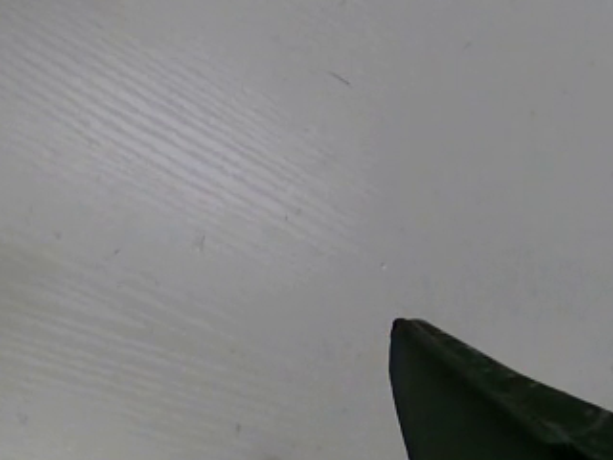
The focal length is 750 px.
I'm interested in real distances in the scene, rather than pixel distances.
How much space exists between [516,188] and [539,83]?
49mm

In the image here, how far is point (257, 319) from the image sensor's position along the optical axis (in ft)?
0.992

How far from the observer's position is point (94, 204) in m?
0.259

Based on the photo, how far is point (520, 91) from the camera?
1.187 feet

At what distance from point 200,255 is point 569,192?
0.200 meters

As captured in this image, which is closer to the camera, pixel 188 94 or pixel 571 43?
pixel 188 94

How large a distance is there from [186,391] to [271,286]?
2.12 inches

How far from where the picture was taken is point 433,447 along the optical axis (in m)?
0.128

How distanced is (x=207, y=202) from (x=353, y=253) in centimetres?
7.3

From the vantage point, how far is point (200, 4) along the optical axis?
270 mm

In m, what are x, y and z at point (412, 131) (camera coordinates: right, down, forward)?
(0.044, -0.042, 0.331)

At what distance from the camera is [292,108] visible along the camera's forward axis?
0.297 metres

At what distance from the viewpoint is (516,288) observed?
38.0 centimetres

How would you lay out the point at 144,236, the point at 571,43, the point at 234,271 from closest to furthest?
the point at 144,236 → the point at 234,271 → the point at 571,43

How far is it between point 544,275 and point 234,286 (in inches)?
6.80

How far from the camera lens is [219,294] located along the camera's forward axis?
11.46 inches

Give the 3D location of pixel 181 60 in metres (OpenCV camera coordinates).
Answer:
(-0.046, -0.061, 0.269)

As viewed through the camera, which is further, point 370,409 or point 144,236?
point 370,409

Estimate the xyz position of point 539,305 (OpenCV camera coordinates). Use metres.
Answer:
(0.113, 0.038, 0.391)

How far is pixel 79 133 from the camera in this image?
0.252m

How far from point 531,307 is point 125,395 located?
0.212 meters

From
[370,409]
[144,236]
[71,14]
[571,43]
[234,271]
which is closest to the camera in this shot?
[71,14]

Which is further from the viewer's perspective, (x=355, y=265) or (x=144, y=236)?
(x=355, y=265)
